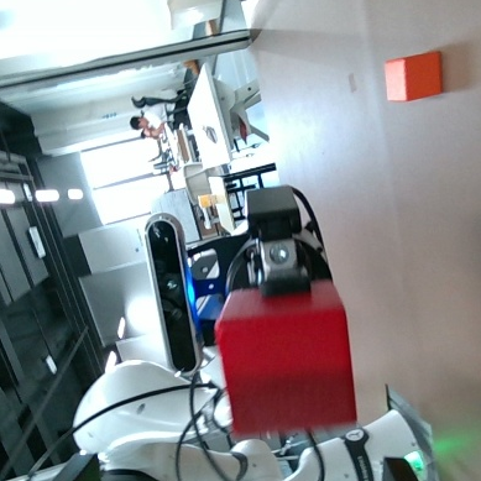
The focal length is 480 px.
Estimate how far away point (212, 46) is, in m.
1.380
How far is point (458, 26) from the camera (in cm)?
51.0
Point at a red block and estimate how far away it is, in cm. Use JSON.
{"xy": [283, 344], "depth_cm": 22.8}
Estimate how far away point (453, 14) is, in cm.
51.1
